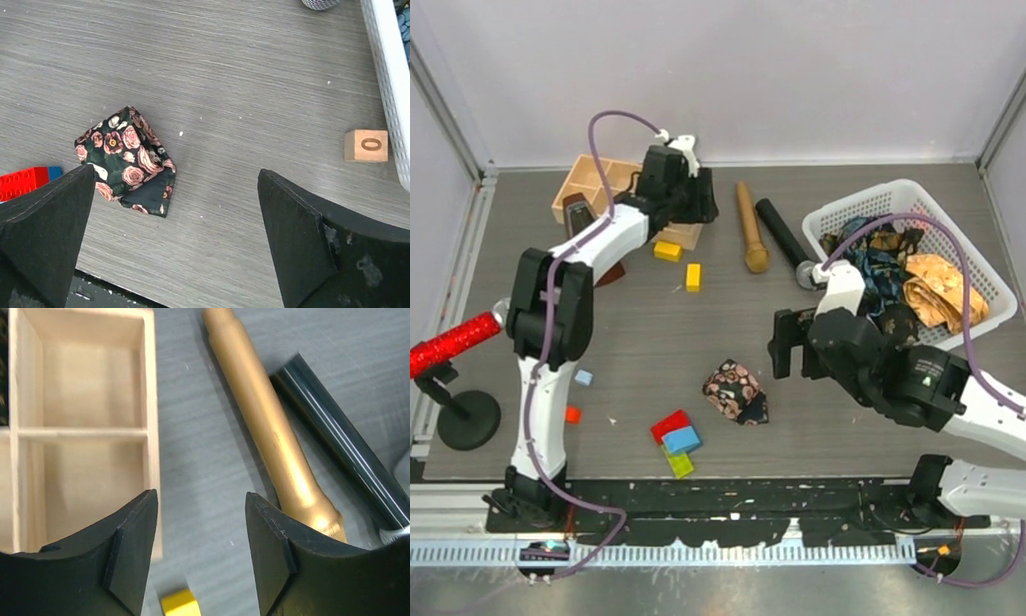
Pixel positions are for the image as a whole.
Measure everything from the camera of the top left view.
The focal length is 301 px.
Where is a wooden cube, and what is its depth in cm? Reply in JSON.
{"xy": [366, 145], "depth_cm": 28.8}
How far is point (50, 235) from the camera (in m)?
0.103
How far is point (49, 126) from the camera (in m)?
0.383
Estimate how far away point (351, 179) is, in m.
0.315
